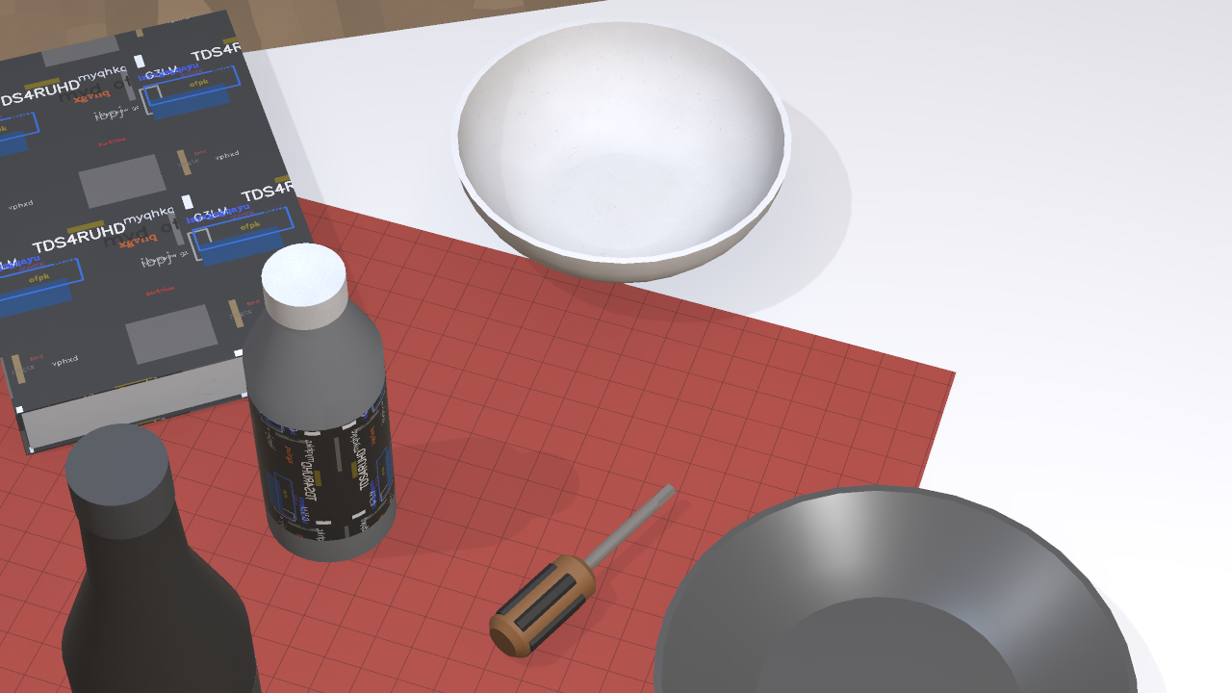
the bottle at <320, 410> range from camera: 92.7 centimeters
depth order the bowl at <621, 147> vs the screwdriver at <559, 590> - farther: The bowl
camera proximity the spot at pixel <1045, 558> vs the spot at pixel <88, 59>: The spot at pixel <1045, 558>
